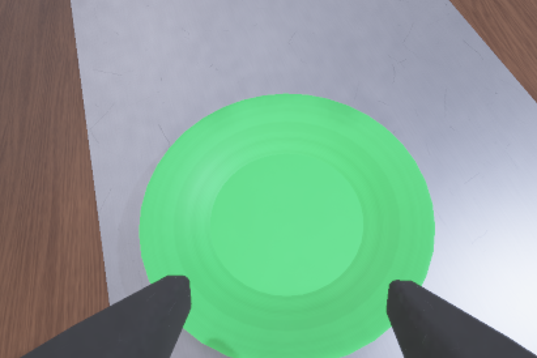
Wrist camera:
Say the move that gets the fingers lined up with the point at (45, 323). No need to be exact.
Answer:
Left by 152 mm, then down by 70 mm
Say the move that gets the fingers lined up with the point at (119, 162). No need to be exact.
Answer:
Left by 130 mm, then up by 15 mm
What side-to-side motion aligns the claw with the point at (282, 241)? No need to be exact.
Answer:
Left by 5 mm
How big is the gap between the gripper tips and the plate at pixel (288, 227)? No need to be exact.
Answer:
115 mm
